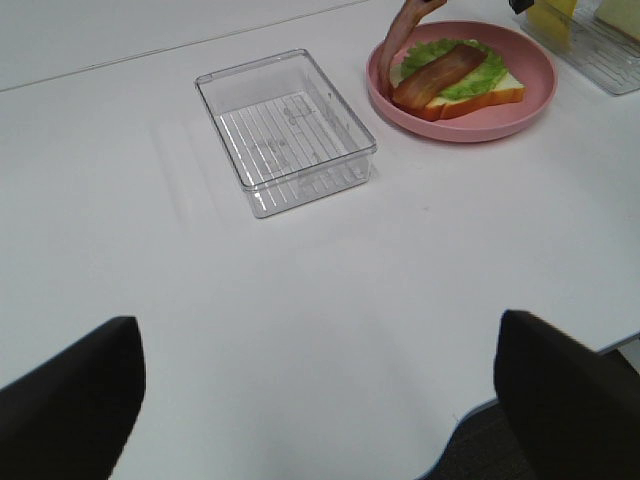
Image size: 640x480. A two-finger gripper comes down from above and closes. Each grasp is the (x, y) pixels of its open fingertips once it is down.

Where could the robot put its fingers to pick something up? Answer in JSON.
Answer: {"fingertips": [[308, 114], [354, 102]]}

